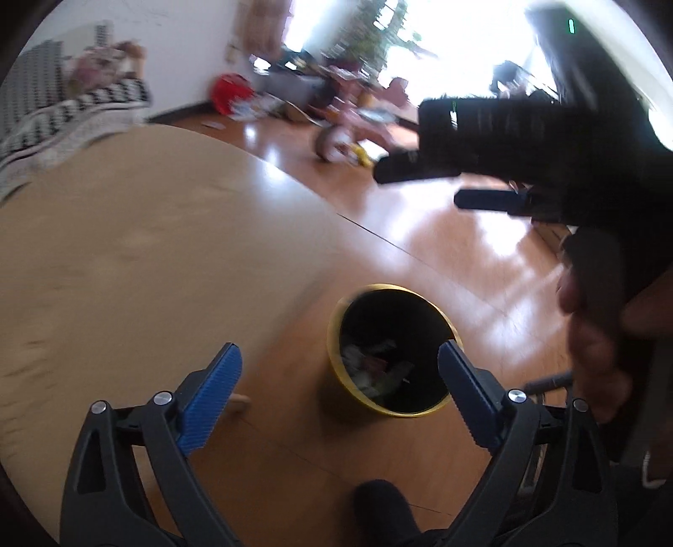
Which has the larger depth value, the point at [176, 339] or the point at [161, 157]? the point at [161, 157]
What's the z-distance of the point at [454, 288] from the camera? 94.2 cm
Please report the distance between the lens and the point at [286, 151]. 137.8 cm
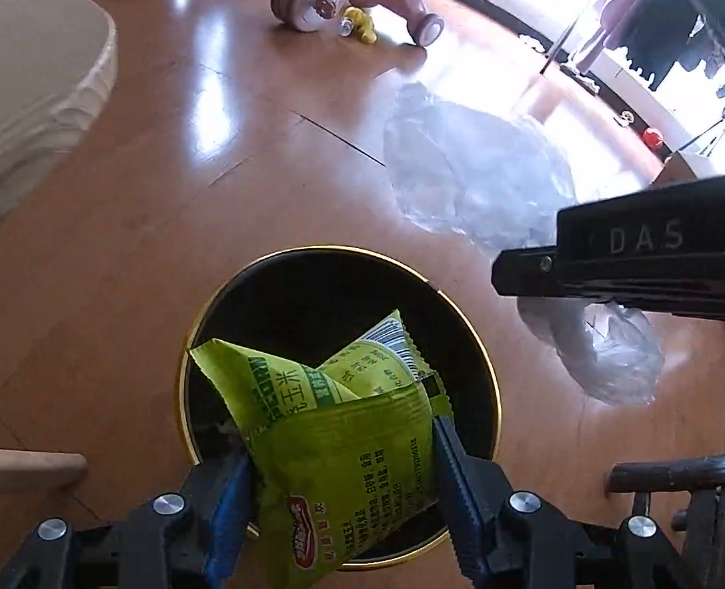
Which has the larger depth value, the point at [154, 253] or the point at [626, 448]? the point at [626, 448]
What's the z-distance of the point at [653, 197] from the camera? 6.8 cm
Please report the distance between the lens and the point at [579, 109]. 185.0 cm
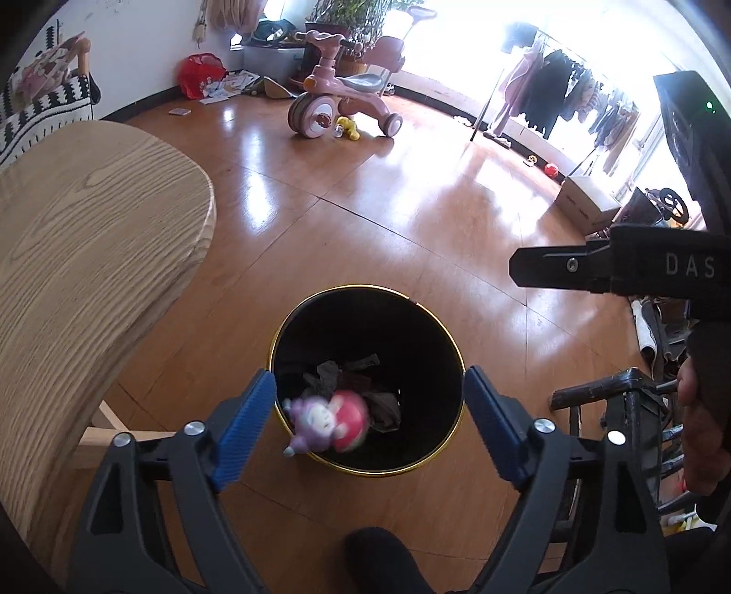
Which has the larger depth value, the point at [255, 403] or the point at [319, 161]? the point at [319, 161]
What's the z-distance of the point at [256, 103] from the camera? 138.5 cm
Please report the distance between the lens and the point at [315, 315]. 37.9 cm
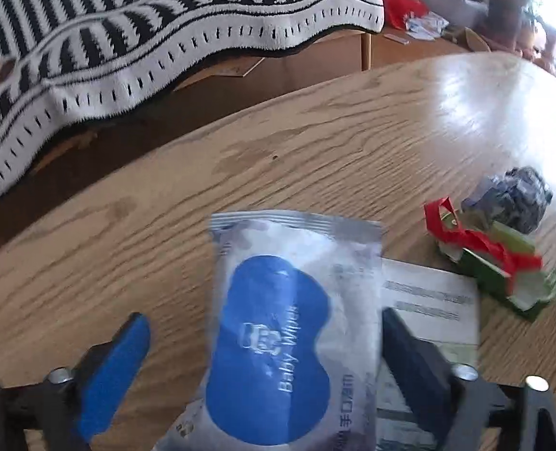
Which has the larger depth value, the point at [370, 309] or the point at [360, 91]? the point at [360, 91]
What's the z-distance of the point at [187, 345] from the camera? 13.1 cm
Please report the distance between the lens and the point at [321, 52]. 132.7 cm
